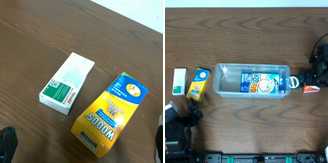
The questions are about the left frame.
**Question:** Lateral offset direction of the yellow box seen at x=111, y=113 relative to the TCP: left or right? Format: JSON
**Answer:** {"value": "right"}

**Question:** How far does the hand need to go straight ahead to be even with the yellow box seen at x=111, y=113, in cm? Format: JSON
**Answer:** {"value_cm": 10.0}

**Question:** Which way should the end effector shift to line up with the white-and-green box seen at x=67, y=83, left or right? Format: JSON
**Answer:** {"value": "left"}

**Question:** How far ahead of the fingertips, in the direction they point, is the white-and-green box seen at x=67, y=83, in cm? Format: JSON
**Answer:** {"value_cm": 14.8}

